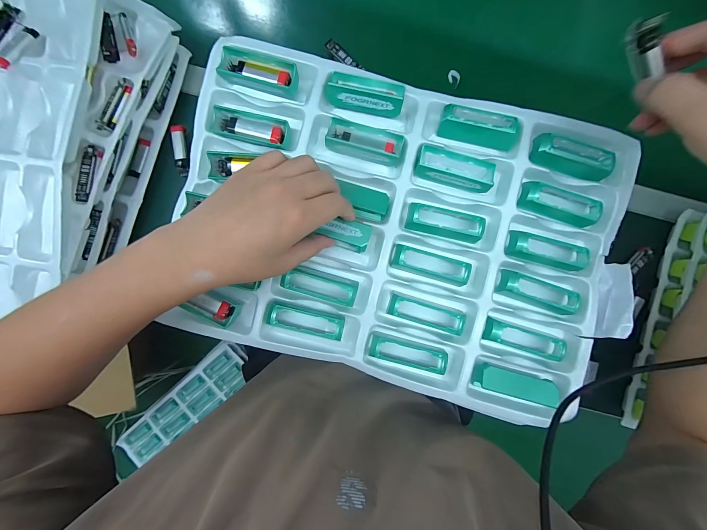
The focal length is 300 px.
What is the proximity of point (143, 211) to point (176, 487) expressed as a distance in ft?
1.17

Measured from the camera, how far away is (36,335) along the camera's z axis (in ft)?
0.67

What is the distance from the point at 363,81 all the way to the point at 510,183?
0.614 feet

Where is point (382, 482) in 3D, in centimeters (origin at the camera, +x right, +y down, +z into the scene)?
(2.2, 16.3, 22.3)

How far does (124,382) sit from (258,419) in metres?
0.73

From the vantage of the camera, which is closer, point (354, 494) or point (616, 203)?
point (354, 494)

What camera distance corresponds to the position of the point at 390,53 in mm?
537

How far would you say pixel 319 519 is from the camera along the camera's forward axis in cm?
18.7

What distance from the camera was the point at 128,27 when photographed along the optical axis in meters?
0.38

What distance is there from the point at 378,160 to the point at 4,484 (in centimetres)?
36.6

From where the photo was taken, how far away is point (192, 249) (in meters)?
0.21

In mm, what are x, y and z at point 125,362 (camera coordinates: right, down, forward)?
(-588, 252, 767)

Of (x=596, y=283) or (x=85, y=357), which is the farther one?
(x=596, y=283)

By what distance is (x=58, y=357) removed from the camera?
205 millimetres

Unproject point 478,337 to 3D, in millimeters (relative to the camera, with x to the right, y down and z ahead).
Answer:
(129, 75, 305)

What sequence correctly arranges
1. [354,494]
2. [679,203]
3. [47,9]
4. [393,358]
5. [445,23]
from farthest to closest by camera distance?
[445,23]
[679,203]
[47,9]
[393,358]
[354,494]

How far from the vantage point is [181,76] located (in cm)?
41.4

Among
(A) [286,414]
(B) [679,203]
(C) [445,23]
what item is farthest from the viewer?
(C) [445,23]

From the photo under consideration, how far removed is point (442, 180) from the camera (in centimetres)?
31.1

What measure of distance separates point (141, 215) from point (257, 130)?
0.764 ft

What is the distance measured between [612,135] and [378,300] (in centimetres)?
29.8

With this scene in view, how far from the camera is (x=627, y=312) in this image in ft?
0.96

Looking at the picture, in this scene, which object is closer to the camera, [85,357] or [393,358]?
[85,357]
